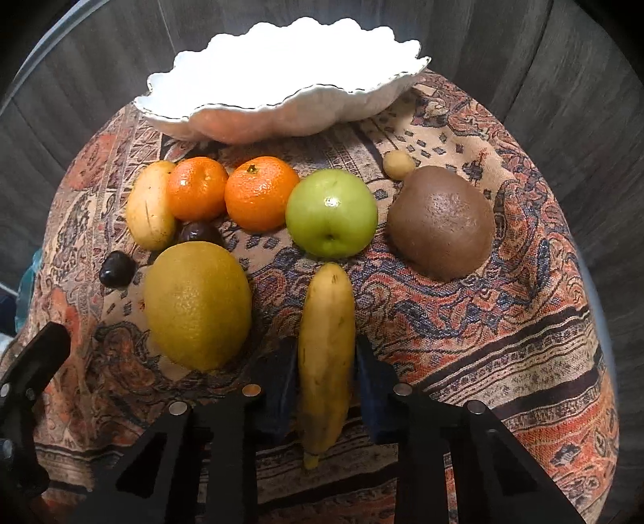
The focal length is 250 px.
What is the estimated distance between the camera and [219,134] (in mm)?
135

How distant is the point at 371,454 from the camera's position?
0.340 feet

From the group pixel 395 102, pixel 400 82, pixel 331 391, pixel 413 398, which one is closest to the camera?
pixel 413 398

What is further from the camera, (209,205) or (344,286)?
(209,205)

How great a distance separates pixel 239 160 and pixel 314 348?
0.531 feet

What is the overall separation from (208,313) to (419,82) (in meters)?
0.33

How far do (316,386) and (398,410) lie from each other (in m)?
0.04

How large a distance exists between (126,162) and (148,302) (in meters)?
0.23

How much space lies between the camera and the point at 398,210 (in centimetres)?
12.0

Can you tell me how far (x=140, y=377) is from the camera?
4.59 inches

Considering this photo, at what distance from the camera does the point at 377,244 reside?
0.15m

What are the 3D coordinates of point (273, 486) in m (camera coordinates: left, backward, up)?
(0.028, -0.095, -0.112)

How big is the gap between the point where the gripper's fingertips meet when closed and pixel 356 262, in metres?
0.05

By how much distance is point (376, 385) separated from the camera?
8.4cm

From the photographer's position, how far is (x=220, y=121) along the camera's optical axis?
0.12 metres

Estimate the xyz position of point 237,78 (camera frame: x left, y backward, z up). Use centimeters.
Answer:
(11.0, -22.2, 24.9)

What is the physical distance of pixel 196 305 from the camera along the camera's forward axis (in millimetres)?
88

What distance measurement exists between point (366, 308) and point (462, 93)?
277 millimetres

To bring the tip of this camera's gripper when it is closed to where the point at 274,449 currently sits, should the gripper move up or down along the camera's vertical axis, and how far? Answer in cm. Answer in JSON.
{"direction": "down", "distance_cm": 5.2}

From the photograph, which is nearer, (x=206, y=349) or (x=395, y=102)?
(x=206, y=349)

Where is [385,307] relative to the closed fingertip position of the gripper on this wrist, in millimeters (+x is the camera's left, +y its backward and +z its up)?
(-32, -4, 20)

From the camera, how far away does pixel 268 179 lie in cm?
12.8

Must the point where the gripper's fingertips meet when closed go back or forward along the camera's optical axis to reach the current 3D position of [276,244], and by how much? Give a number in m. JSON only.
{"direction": "forward", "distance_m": 0.020}

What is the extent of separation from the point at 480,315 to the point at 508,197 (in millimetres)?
84

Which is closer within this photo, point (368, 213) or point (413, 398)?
point (413, 398)

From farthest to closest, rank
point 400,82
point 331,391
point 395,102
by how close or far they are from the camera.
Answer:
1. point 395,102
2. point 400,82
3. point 331,391

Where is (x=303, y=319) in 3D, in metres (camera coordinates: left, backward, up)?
(0.010, -0.111, -0.019)
